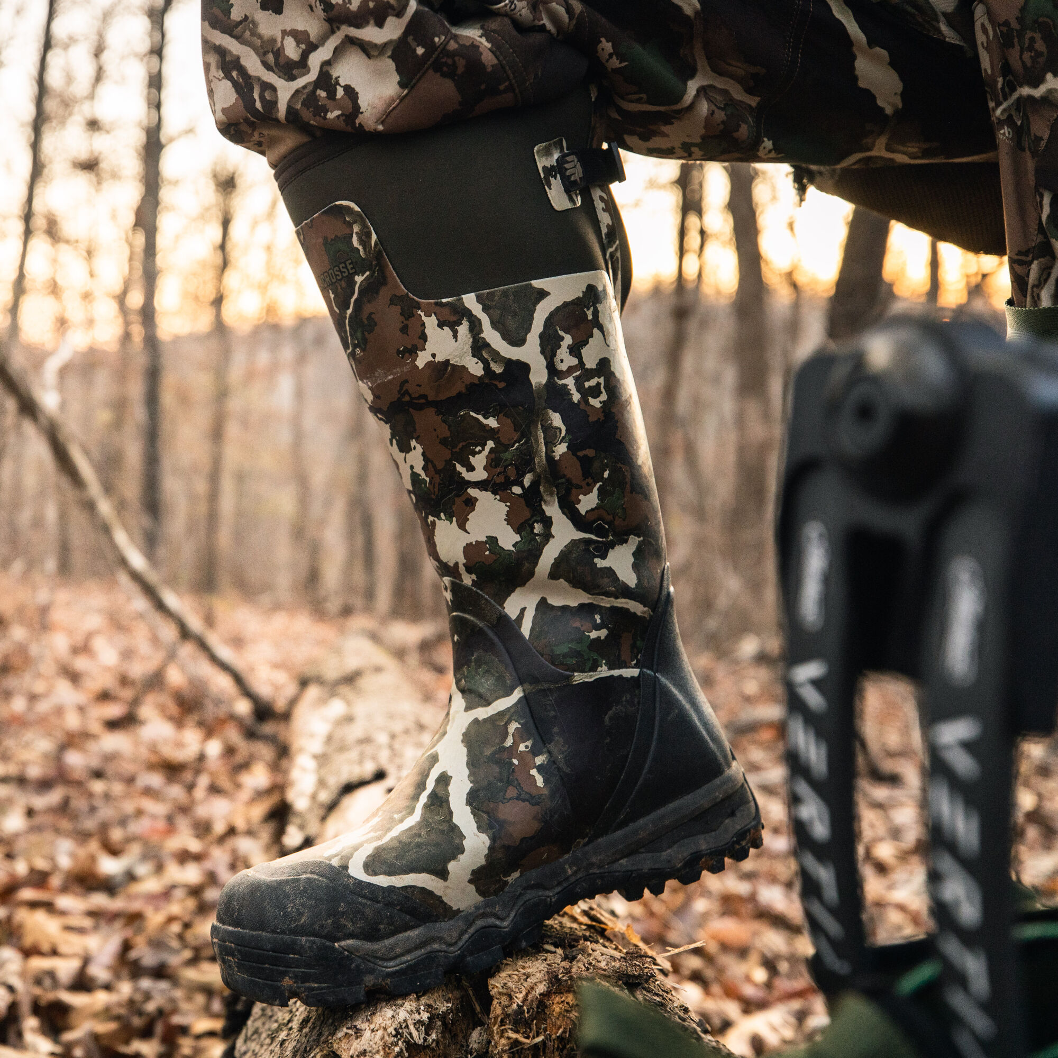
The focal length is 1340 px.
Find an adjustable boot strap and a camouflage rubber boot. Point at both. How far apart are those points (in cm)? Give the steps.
Adjustable boot strap: pixel (575, 170), depth: about 73.9 cm
Camouflage rubber boot: pixel (523, 638), depth: about 78.0 cm
Offset across the image: about 26.3 cm
Depth offset = 78.0 - 73.9 = 4.1 cm
Distance = sqrt(offset across the image^2 + depth offset^2) = sqrt(26.3^2 + 4.1^2) = 26.6 cm
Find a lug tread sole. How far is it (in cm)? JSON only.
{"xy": [435, 959], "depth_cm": 74.9}
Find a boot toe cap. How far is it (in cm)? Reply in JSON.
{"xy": [316, 903], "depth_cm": 74.2}
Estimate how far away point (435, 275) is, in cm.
73.9
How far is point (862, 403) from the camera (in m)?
0.453
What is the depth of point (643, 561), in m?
0.785
